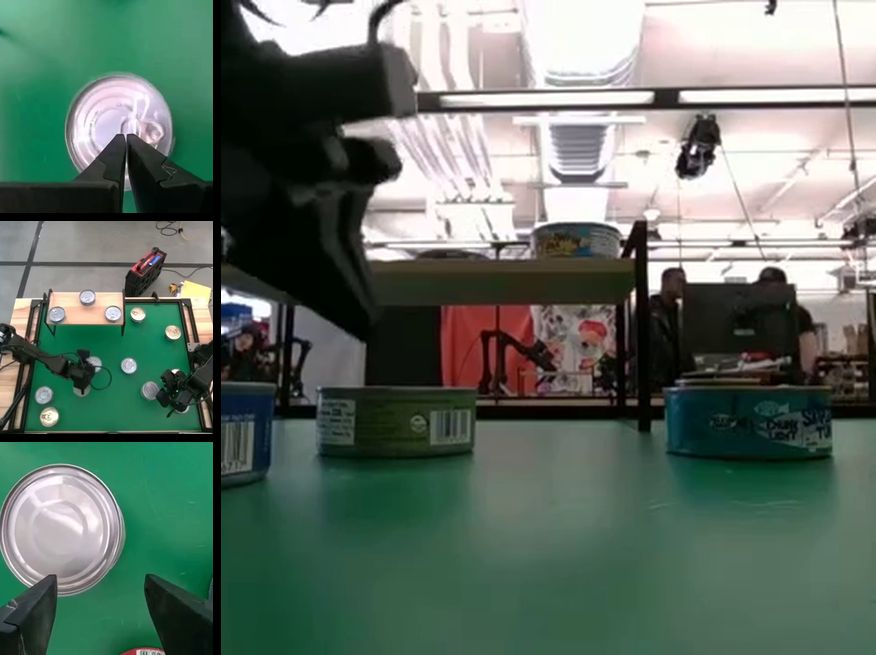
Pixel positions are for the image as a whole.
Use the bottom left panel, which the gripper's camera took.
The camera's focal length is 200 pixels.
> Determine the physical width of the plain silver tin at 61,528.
8.4 cm
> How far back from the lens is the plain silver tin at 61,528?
12.7 cm
